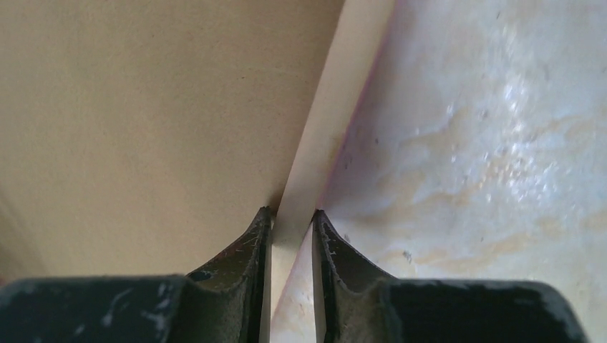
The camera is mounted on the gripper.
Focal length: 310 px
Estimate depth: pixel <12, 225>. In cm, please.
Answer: 25.4 cm.
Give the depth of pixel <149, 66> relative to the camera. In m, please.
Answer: 0.149 m.
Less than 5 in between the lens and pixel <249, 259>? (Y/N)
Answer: Y.
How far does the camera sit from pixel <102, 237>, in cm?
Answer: 21.7 cm.
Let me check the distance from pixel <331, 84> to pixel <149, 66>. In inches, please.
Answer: 3.6 in.
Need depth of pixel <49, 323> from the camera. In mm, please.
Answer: 30 mm.
